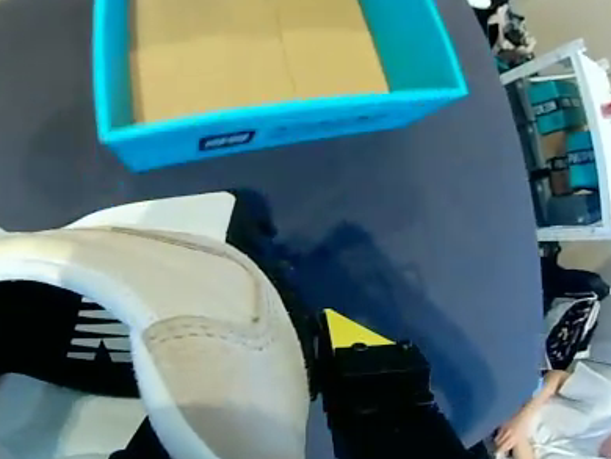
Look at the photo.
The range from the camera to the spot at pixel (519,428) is 764 millimetres.
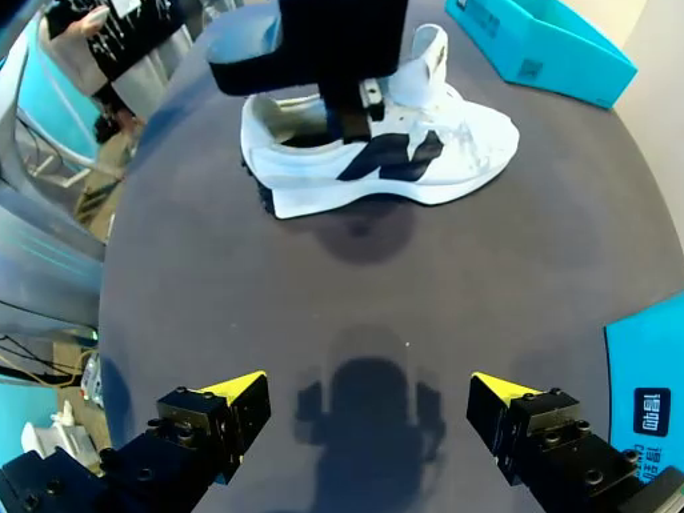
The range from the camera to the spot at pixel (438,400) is 216 millimetres.
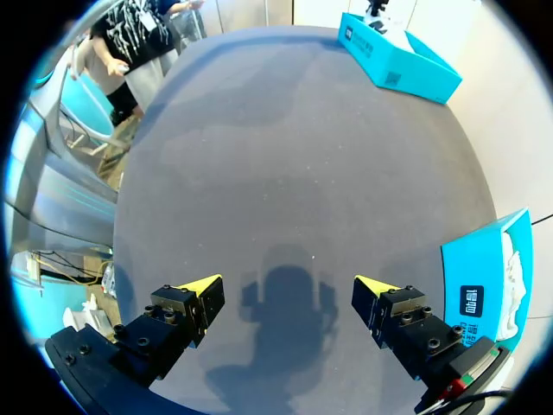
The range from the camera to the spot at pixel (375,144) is 297 millimetres.
